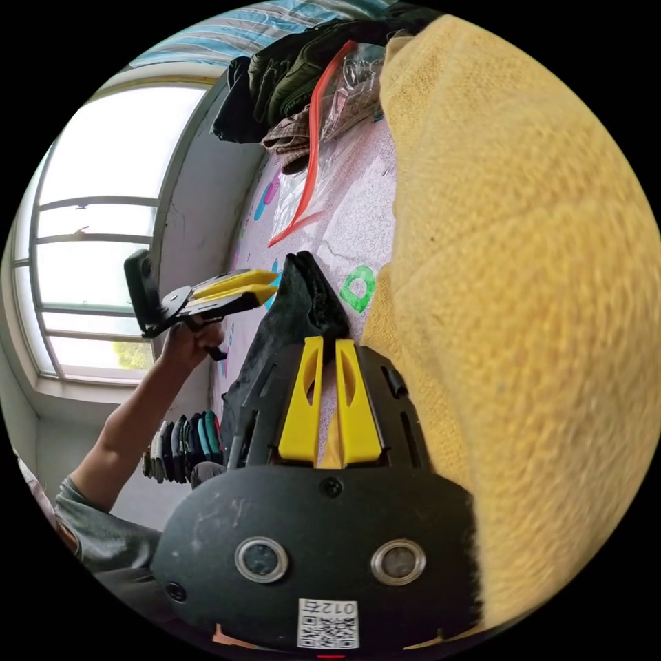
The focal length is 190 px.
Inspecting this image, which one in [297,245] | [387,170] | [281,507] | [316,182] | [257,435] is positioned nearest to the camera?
[281,507]

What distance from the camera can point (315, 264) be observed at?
0.253 meters

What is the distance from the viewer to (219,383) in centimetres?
104.7

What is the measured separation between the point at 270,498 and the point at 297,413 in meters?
0.035

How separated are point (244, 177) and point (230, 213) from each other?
0.785 ft

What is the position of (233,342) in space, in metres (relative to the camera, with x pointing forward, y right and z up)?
(0.709, -0.391, -0.020)

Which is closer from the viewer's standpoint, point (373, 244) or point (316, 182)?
point (373, 244)

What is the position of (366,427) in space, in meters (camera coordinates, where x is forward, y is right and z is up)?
(0.067, 0.013, -0.034)

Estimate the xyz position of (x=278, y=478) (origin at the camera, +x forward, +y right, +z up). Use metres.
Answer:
(0.045, -0.015, -0.040)

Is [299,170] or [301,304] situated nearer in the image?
[301,304]

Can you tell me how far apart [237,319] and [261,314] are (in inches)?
11.49

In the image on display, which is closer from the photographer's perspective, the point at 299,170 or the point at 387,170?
the point at 387,170

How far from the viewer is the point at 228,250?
1.077m

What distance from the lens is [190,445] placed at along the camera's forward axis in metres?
0.930

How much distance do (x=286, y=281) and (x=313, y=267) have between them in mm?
51

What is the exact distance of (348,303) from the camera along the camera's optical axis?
0.208 m

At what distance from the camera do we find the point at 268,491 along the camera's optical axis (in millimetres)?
41

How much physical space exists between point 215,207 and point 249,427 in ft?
4.279

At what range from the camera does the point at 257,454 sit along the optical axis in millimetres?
56

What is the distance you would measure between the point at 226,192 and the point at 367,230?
117.8cm

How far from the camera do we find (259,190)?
0.660 m

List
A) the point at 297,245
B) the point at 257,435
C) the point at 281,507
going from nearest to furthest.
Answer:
the point at 281,507 < the point at 257,435 < the point at 297,245

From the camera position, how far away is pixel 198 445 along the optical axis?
0.956 metres
